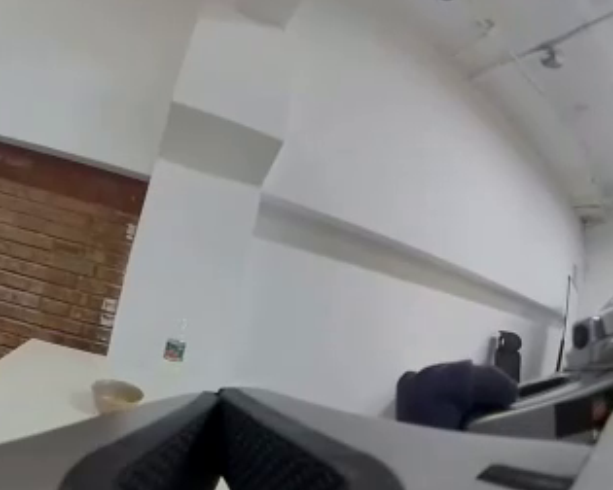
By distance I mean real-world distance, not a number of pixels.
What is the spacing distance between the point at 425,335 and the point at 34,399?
1976mm

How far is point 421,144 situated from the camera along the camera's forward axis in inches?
66.57

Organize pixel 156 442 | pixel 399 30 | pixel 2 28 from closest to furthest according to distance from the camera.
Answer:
pixel 156 442 < pixel 2 28 < pixel 399 30

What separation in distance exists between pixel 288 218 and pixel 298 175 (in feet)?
0.731

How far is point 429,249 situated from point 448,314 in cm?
64.8

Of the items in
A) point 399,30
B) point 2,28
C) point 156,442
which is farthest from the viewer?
point 399,30

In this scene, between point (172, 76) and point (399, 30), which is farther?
point (399, 30)

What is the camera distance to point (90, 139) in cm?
78.0

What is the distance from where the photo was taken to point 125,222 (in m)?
0.955

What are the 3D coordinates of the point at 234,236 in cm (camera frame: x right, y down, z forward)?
(-24.5, -3.1, 100.2)

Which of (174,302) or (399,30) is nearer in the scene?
(174,302)

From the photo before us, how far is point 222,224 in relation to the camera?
98.2 cm

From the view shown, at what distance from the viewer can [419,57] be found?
183.2 cm

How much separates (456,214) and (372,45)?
43.00 inches

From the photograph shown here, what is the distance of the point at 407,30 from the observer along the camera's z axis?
1.821 metres

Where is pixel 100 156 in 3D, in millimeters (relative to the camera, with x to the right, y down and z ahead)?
(-675, -315, 799)

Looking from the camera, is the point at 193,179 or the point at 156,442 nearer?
the point at 156,442

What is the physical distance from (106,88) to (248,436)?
117.5 cm

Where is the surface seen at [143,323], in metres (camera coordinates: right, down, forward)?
(-0.503, 0.258, 0.807)

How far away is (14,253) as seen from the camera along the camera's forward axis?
0.701 m

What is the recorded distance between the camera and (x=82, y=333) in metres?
0.833

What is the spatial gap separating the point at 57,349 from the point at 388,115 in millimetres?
1799

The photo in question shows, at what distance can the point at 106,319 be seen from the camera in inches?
35.01
